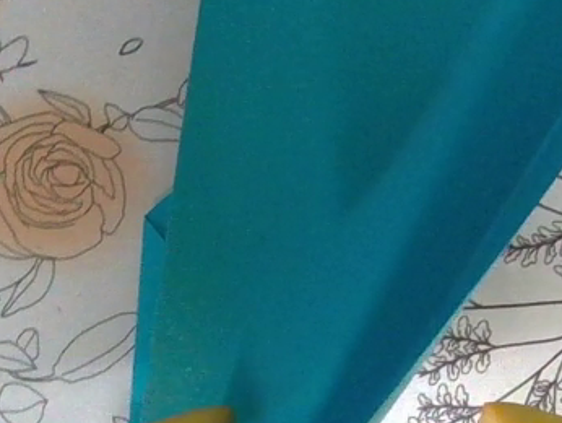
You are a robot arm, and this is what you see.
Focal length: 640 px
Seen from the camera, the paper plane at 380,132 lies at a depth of 4 inches.
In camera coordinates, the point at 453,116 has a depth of 4 inches.
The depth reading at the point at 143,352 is 5 inches.
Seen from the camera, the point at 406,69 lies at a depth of 4 inches.
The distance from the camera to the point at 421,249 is 4 inches.
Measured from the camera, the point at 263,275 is 4 inches away.
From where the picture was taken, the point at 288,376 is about 4 inches away.
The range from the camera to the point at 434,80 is 4 inches.
